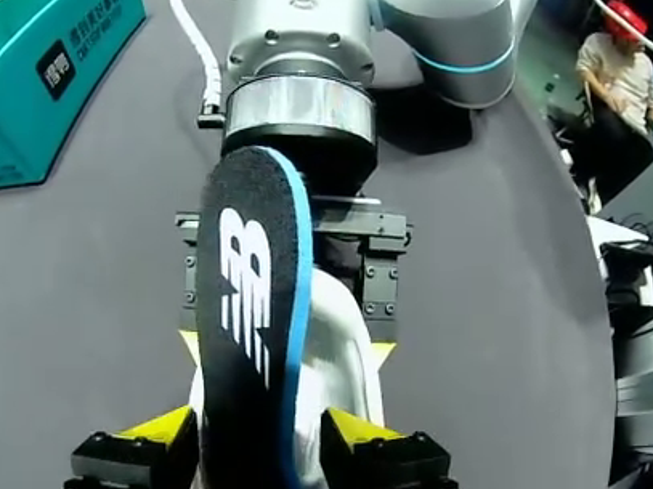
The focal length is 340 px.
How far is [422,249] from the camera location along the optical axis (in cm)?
27.2

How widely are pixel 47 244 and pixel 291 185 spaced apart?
0.27 meters

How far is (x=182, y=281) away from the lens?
233mm

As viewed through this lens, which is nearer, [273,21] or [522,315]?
[273,21]

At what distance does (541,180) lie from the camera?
33.9cm

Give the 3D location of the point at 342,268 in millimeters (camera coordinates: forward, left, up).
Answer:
(255, -12, -18)

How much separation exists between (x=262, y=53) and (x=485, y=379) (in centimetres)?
27.5

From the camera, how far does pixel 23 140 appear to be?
0.696 ft

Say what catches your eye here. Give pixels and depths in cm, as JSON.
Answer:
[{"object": "insole", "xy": [249, 273], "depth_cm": 10.7}]

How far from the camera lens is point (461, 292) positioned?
10.23 inches

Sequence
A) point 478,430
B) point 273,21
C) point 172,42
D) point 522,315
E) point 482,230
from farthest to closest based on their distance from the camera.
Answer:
point 172,42, point 482,230, point 522,315, point 478,430, point 273,21

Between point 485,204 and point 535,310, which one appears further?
point 485,204

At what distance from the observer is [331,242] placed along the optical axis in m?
0.26

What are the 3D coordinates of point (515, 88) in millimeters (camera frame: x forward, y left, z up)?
(423, -296, 244)

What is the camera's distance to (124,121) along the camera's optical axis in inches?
11.82

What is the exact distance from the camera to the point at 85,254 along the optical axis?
23.2cm

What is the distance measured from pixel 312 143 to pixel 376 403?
0.11m

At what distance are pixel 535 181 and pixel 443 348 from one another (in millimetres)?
237
